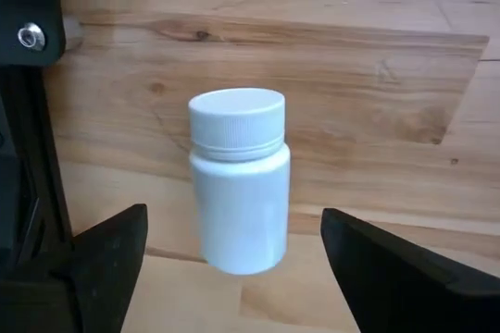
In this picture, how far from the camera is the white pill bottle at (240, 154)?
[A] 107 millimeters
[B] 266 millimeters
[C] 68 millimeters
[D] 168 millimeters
[A] 107 millimeters
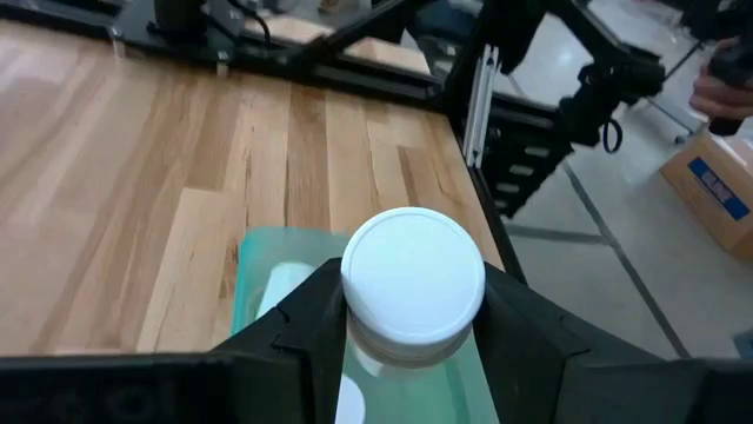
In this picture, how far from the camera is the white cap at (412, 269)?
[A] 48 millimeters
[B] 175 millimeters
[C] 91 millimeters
[C] 91 millimeters
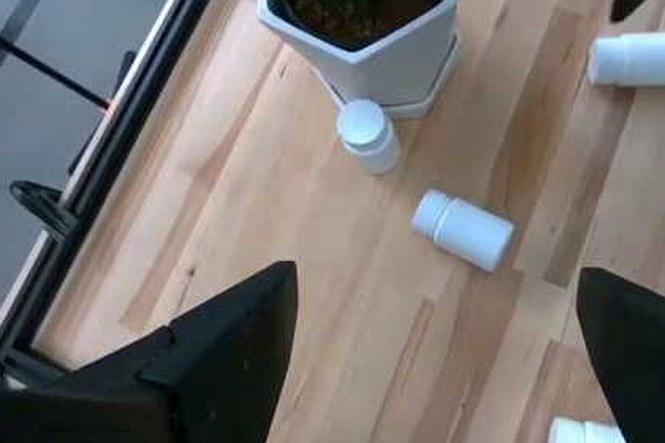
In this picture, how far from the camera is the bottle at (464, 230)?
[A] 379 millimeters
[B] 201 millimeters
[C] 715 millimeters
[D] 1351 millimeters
[A] 379 millimeters
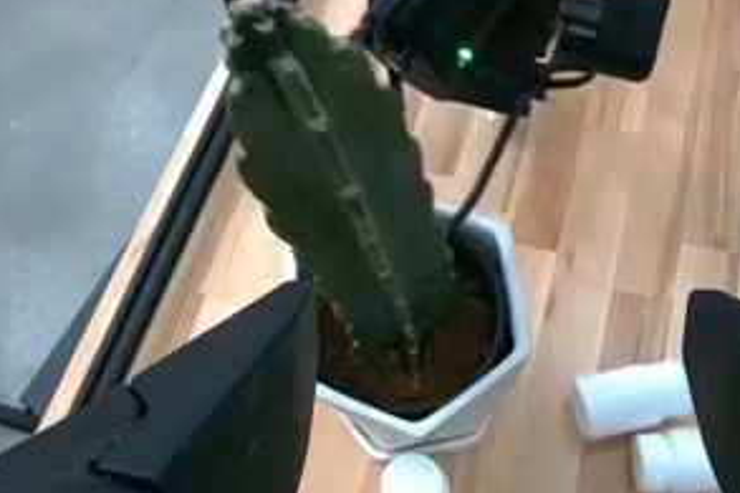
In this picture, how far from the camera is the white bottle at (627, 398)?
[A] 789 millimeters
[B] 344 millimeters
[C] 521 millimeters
[C] 521 millimeters
